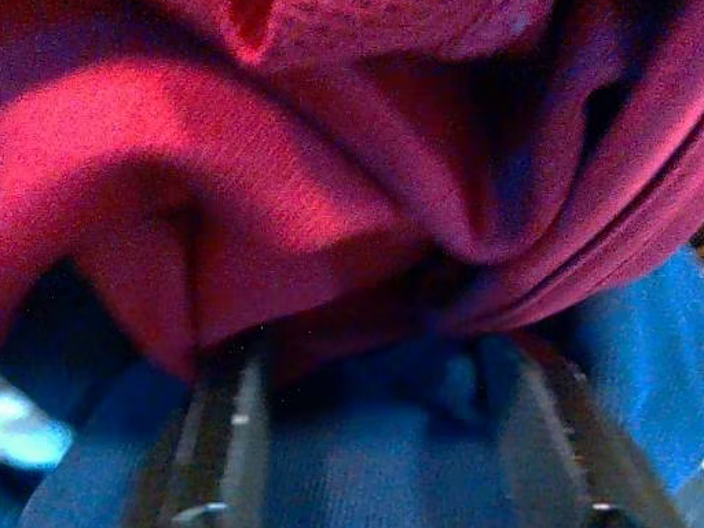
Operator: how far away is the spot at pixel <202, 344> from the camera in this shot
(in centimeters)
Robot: The spot at pixel <202, 344> sits about 9.1 cm away.
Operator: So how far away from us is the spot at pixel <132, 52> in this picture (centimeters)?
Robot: It's about 6.3 cm away.
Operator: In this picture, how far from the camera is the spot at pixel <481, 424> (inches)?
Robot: It's roughly 4.1 in from the lens.
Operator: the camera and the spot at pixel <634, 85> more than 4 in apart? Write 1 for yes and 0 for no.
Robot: 0
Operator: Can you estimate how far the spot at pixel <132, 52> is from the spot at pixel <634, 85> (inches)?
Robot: About 2.2 in, straight-line.
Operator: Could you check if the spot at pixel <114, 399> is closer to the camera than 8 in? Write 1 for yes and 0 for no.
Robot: 1
